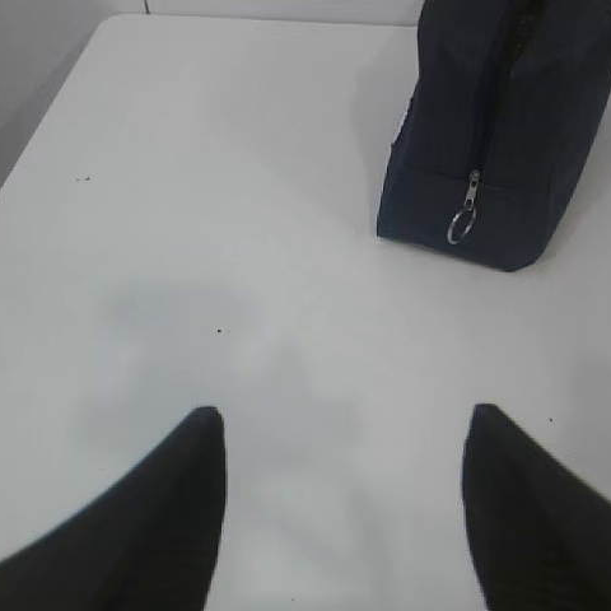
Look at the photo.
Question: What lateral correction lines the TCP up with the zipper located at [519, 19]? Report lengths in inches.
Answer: 3.5 inches right

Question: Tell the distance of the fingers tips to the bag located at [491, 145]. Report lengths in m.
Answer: about 0.258 meters

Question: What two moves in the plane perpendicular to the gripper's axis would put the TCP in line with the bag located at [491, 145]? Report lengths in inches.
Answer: 3.2 inches right, 1.0 inches up

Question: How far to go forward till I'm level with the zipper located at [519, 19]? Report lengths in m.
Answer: about 0.246 meters

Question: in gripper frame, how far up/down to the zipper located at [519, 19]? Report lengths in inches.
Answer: 3.4 inches up

